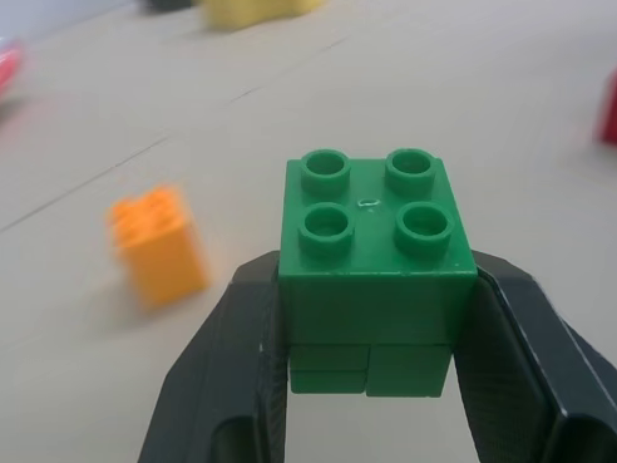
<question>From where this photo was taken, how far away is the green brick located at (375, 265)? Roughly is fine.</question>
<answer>8 centimetres</answer>
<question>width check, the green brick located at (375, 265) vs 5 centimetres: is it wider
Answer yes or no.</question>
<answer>no</answer>
